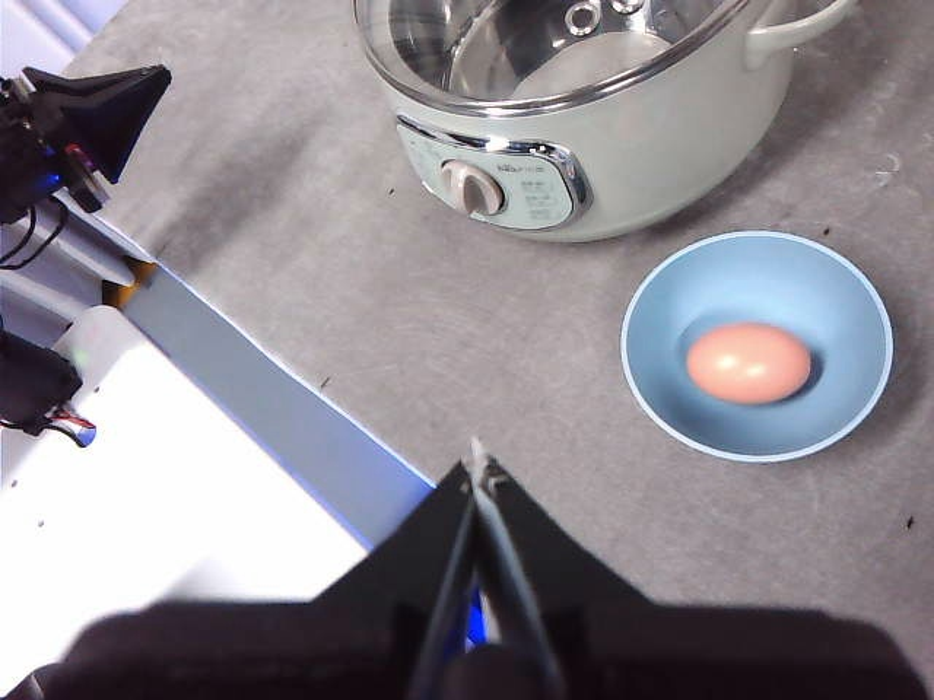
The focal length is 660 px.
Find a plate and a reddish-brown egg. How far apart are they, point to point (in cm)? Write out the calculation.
Plate: pixel (657, 365), depth ~ 35.9 cm
Reddish-brown egg: pixel (750, 362), depth ~ 33.2 cm
Gap across the image ~ 4.0 cm
Depth gap = 35.9 - 33.2 = 2.7 cm
Distance = sqrt(gap across the image**2 + depth gap**2) = sqrt(4.0**2 + 2.7**2) = 4.8 cm
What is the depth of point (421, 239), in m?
0.478
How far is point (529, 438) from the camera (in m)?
0.394
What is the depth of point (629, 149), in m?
0.334
